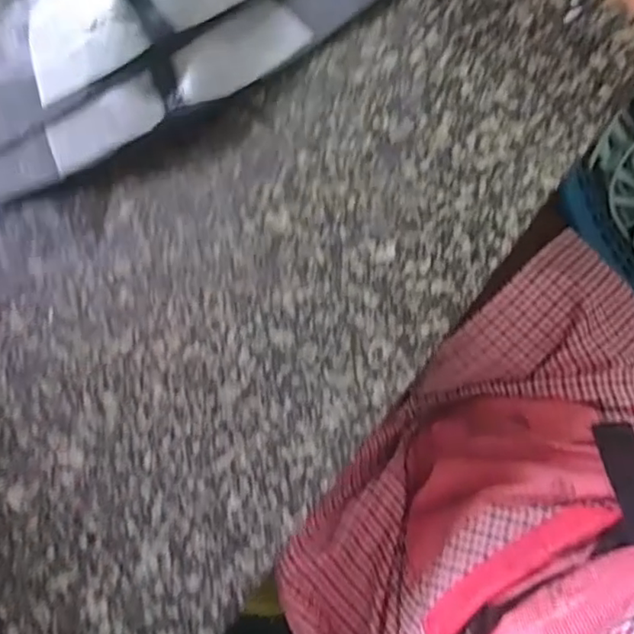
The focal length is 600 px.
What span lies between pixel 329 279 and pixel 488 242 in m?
0.087

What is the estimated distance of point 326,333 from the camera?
33.2 centimetres

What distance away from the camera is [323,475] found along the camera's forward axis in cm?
34.0

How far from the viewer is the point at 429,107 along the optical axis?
30.5cm

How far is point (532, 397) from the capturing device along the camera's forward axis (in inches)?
16.65

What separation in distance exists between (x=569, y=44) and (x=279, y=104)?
157mm

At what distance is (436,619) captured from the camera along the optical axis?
0.391 meters

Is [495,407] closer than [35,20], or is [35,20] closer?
[35,20]

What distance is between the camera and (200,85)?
1.015 ft

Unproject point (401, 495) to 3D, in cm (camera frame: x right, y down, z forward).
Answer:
(6.3, 12.6, 45.2)

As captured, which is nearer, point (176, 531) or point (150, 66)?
point (150, 66)

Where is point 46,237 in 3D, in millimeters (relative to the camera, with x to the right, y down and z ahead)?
(-162, -50, 366)

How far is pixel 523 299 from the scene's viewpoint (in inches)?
16.50

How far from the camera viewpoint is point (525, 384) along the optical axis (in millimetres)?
427

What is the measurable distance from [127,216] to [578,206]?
351 mm

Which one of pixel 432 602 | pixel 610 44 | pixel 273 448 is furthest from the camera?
pixel 432 602

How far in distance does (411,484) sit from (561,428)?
12.0 cm

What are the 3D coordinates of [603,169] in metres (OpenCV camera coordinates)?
(0.270, -0.139, 0.536)

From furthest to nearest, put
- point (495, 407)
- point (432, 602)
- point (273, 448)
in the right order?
point (495, 407)
point (432, 602)
point (273, 448)

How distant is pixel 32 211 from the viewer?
36.5 cm

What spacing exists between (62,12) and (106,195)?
0.102m

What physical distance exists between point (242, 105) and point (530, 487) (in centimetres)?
29.4
